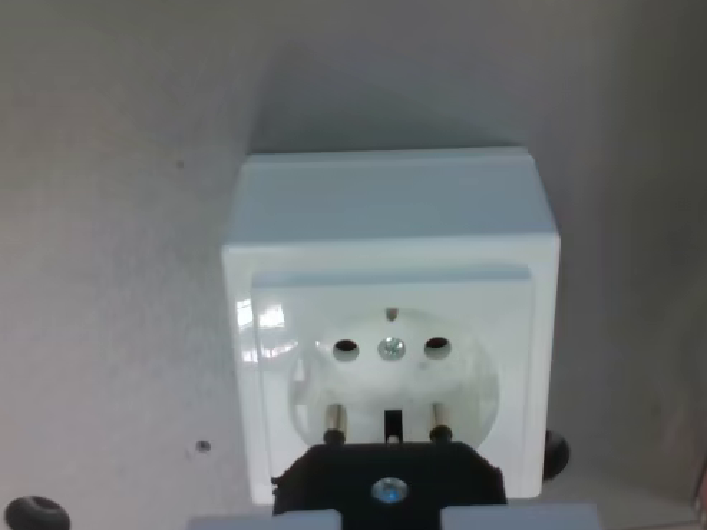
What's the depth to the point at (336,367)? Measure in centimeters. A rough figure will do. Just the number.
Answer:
18
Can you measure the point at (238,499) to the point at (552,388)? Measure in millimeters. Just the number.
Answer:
93
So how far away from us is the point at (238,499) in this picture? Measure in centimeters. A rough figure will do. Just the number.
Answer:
24
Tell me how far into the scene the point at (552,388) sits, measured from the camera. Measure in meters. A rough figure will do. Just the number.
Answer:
0.22
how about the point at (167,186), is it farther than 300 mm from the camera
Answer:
no
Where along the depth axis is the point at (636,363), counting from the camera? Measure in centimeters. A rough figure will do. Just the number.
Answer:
22
